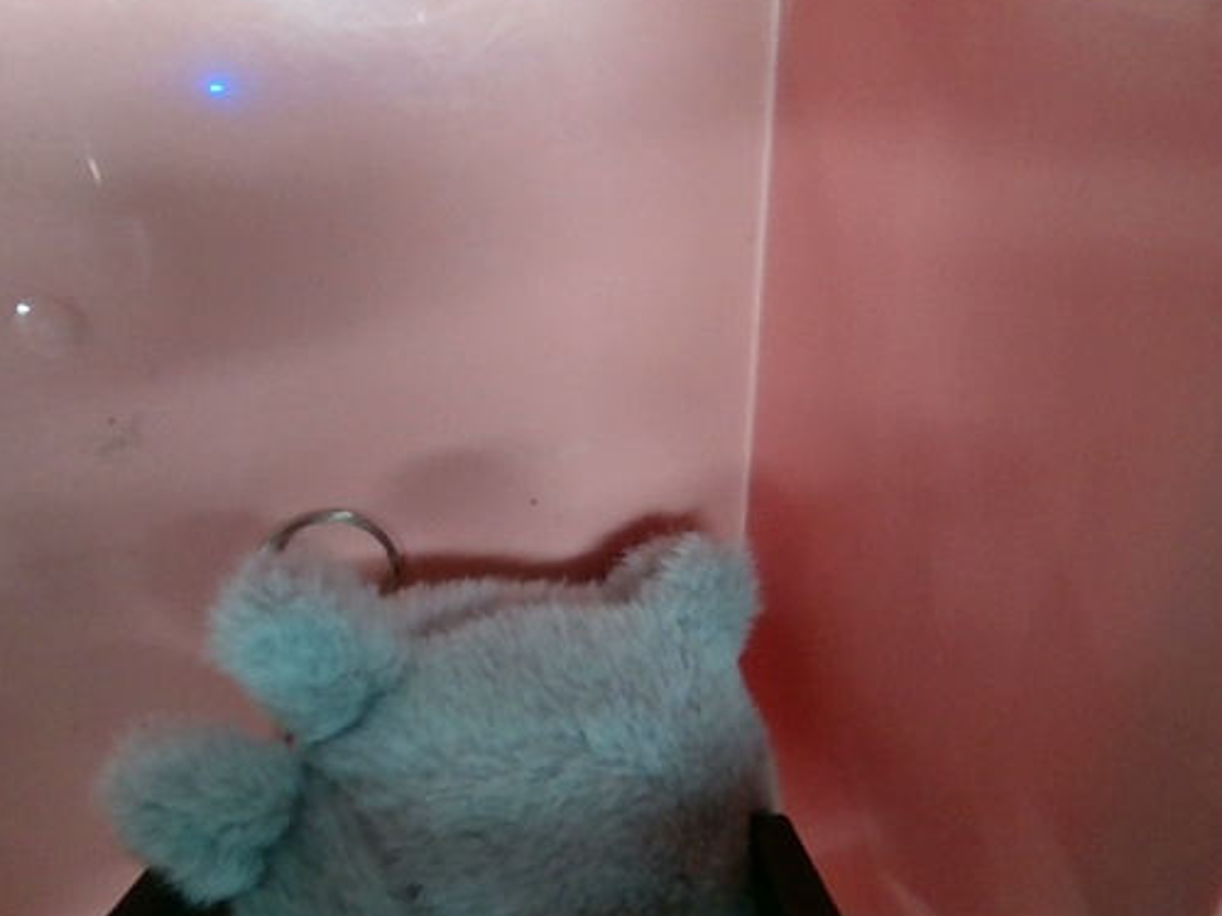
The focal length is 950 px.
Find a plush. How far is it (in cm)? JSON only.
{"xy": [481, 865], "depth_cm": 12.0}
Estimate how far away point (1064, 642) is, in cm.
10.7
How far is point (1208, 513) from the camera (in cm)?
8.7
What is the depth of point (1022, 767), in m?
0.117
